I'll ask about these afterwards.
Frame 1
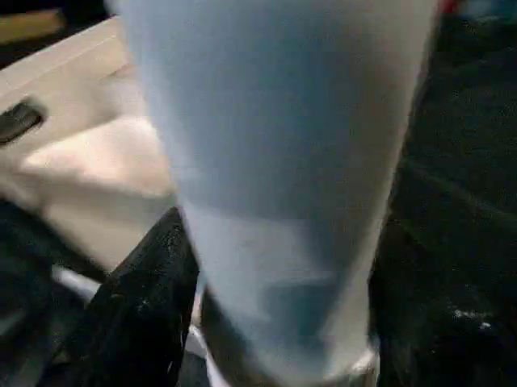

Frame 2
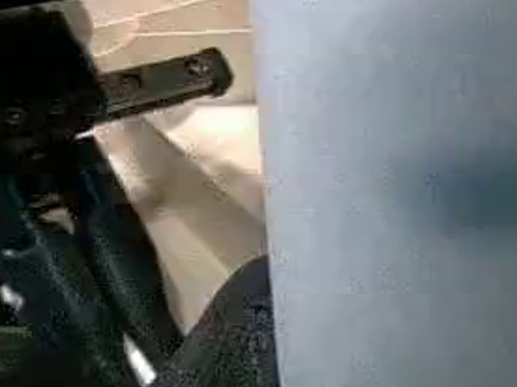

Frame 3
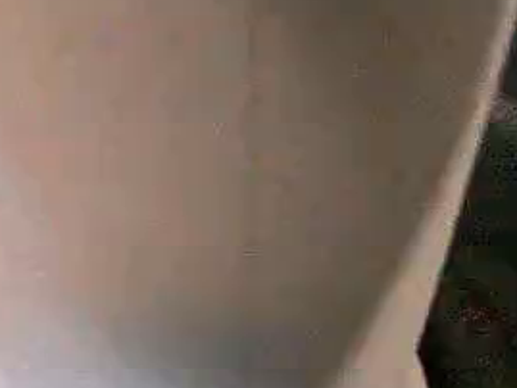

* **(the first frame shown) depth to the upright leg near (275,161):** 4.8 cm.
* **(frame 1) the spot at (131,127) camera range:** 28.5 cm.
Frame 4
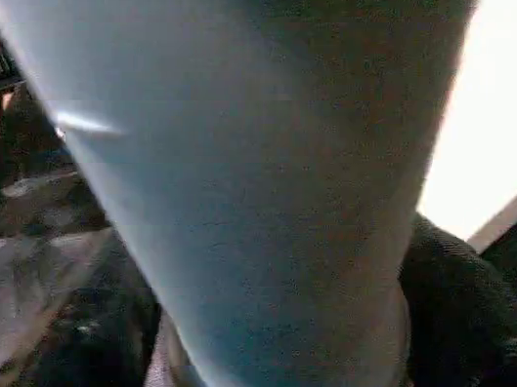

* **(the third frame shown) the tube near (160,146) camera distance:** 4.6 cm.
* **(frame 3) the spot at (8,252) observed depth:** 5.2 cm.
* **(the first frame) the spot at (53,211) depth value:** 20.3 cm.
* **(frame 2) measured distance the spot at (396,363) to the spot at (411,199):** 1.4 cm.
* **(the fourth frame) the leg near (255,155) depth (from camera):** 4.3 cm.
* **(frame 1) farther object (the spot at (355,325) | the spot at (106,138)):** The spot at (106,138).
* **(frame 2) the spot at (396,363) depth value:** 5.7 cm.
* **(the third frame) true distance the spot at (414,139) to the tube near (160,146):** 1.7 cm.
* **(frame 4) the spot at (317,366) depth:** 6.9 cm.
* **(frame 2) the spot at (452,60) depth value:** 4.6 cm.
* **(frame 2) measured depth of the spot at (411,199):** 5.1 cm.
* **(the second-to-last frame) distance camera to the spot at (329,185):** 5.1 cm.
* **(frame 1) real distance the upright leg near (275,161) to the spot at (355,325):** 4.9 cm.
